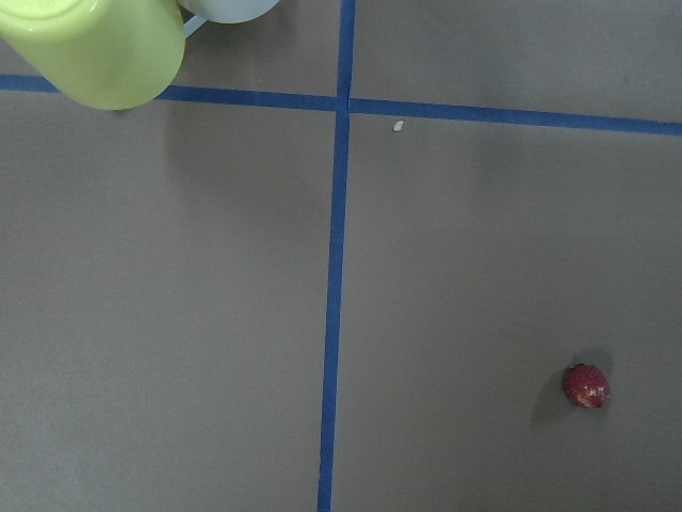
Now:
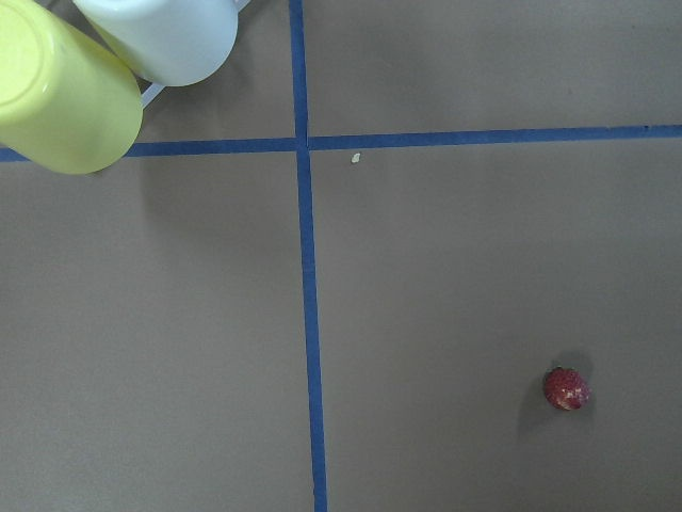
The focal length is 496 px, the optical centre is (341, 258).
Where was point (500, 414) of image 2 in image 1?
[515, 405]
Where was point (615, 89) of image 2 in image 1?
[672, 82]
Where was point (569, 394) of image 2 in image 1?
[592, 392]
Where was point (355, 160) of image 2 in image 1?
[397, 128]
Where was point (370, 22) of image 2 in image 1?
out of view
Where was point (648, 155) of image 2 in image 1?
out of view
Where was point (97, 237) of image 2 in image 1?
[113, 183]
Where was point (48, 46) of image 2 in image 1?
out of view
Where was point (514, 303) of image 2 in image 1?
[543, 294]
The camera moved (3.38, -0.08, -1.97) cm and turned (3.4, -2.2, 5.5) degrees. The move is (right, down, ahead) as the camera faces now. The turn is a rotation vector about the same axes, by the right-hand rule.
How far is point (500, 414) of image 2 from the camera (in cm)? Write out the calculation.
In image 1: (515, 405)
Lens distortion: small
Corrected for the turn = (515, 405) rotated by (-3.4, 2.2, -5.5) degrees = (555, 421)
Parallax in x = 555 - 500 = 55 px
Pixels from centre = 555 - 341 = 214 px
Depth = (focal length * move right - pixels from centre * move ahead) / parallax = (496 * 3.38 - 214 * (-1.97)) / 55 = (1676.48 - (-421.58)) / 55 = 2098.06 / 55 = 38.1 cm
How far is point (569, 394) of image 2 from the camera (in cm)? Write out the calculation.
In image 1: (592, 392)
Lens distortion: small
Corrected for the turn = (592, 392) rotated by (-3.4, 2.2, -5.5) degrees = (635, 401)
Parallax in x = 635 - 569 = 66 px
Pixels from centre = 635 - 341 = 294 px
Depth = (focal length * move right - pixels from centre * move ahead) / parallax = (496 * 3.38 - 294 * (-1.97)) / 66 = (1676.48 - (-579.18)) / 66 = 2255.66 / 66 = 34.2 cm
